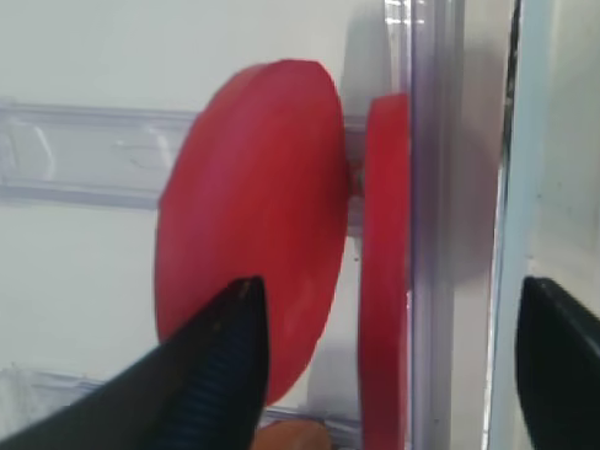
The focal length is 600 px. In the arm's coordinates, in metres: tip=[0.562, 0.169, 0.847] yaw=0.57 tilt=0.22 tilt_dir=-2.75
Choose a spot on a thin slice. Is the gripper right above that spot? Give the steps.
Thin slice: at (385, 264)
Spot straight below the gripper: (391, 301)
Offset right in the picture ≈ 0.002 m
Offset up in the picture ≈ 0.016 m
Picture right, in the arm's axes = (cos(yaw), sin(yaw)) = (cos(0.57), sin(0.57)) = (0.842, 0.540)
Picture up, in the arm's axes = (-sin(yaw), cos(yaw)) = (-0.540, 0.842)
Move = offset right * picture right + offset up * picture up = 0.002 * (0.842, 0.540) + 0.016 * (-0.540, 0.842) = (-0.007, 0.015) m
Goal = tip + move = (0.562, 0.169) + (-0.007, 0.015) = (0.555, 0.184) m
Length of the move = sqrt((-0.007)^2 + 0.015^2) = 0.017 m
Lined up (within 0.02 m)? 0.017 < 0.02, so yes
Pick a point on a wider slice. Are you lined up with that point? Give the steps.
Wider slice: at (256, 228)
Spot straight below the gripper: (391, 301)
Offset right in the picture ≈ -0.025 m
Offset up in the picture ≈ 0.016 m
Picture right, in the arm's axes = (cos(yaw), sin(yaw)) = (cos(0.57), sin(0.57)) = (0.842, 0.540)
Picture up, in the arm's axes = (-sin(yaw), cos(yaw)) = (-0.540, 0.842)
Move = offset right * picture right + offset up * picture up = -0.025 * (0.842, 0.540) + 0.016 * (-0.540, 0.842) = (-0.030, 0.000) m
Goal = tip + move = (0.562, 0.169) + (-0.030, 0.000) = (0.532, 0.169) m
Length of the move = sqrt((-0.030)^2 + 0.000^2) = 0.030 m
Lined up (within 0.02 m)? 0.030 >= 0.02, so no
